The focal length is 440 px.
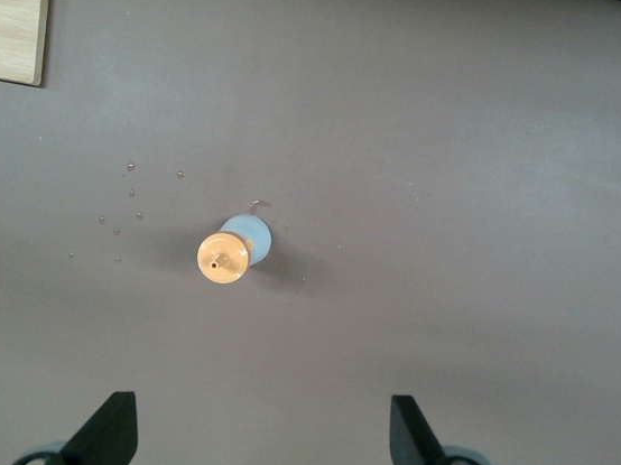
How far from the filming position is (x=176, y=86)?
1.905 ft

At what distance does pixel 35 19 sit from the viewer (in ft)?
1.823

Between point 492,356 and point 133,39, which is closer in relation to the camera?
point 133,39

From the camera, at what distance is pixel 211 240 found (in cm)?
44.5

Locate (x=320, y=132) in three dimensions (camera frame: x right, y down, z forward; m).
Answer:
(0.012, -0.134, 0.587)

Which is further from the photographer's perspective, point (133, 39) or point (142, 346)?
point (142, 346)

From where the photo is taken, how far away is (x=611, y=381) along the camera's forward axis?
626mm

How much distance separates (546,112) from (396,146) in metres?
0.202

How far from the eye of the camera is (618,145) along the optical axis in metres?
0.590

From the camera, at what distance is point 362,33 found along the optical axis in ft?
1.881

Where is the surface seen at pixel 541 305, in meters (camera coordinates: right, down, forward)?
(0.325, 0.103, 0.614)

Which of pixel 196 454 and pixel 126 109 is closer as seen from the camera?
pixel 126 109

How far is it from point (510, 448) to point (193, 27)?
74.7cm

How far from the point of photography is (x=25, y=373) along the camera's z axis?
626 mm

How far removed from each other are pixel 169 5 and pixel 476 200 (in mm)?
485

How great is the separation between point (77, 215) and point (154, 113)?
7.11 inches

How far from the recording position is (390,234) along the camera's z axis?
1.977ft

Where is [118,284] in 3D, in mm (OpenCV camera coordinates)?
(-276, 74, 610)

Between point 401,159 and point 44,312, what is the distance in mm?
557

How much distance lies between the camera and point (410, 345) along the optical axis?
2.035 ft

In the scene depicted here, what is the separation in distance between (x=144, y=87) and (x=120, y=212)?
173 mm
